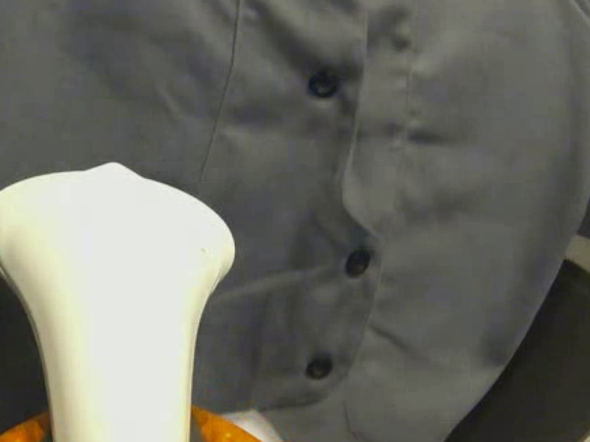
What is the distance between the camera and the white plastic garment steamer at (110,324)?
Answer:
10.8 centimeters
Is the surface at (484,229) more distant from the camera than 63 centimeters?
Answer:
no
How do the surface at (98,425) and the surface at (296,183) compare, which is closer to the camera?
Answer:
the surface at (98,425)
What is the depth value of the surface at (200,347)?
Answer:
25.0 centimeters
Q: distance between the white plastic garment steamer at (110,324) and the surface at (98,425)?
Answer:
3.2 centimeters
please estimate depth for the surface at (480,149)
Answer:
27.0 centimeters
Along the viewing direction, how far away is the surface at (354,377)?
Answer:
27.7 centimeters
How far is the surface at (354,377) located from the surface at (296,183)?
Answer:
14.8 centimeters
